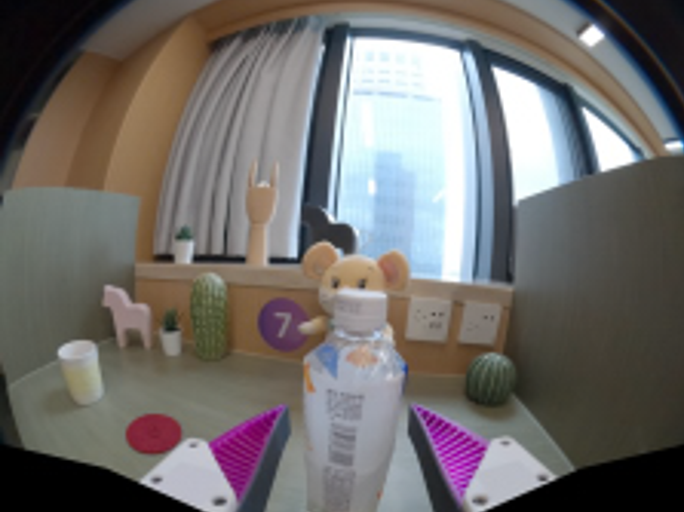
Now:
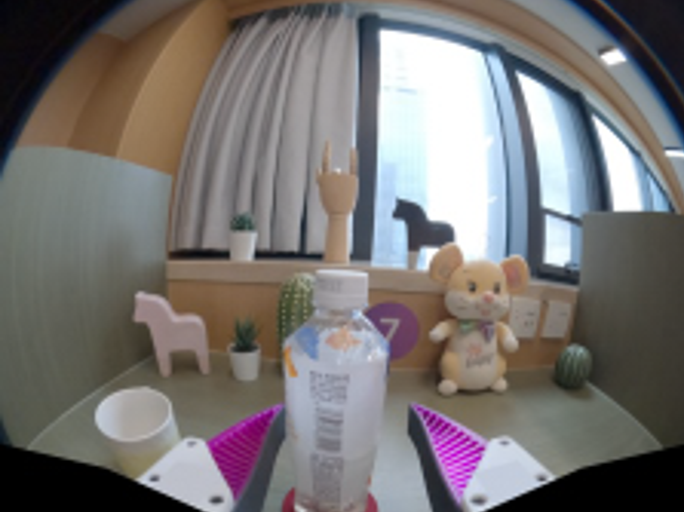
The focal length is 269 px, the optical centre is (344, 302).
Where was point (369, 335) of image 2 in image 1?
moved
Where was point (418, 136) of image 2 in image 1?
[380, 140]
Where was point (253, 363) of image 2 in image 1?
[176, 341]
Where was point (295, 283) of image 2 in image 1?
[199, 280]
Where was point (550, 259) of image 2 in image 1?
hidden
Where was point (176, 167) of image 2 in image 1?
[159, 182]
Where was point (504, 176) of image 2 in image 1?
[475, 175]
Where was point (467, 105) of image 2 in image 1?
[437, 105]
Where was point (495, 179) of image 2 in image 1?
[464, 179]
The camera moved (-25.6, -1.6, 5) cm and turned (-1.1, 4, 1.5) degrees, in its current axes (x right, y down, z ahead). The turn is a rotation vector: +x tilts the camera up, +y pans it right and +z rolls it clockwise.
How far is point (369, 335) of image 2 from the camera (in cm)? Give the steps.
Match in image 1: it moved, so can't triangulate
Depth ≈ 13.8 cm
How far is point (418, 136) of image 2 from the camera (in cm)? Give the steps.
Match in image 1: (380, 140)
Lens distortion: too large to triangulate
Depth ≈ 98.9 cm
